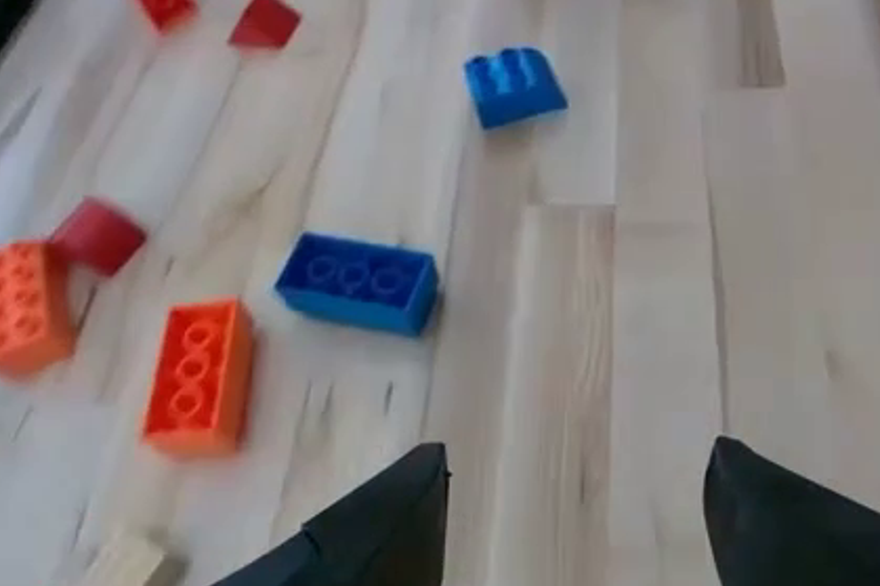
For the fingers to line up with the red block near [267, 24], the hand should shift 6 in to the left.
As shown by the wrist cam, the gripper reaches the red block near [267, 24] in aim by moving up.
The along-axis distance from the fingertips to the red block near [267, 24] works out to 14 in.
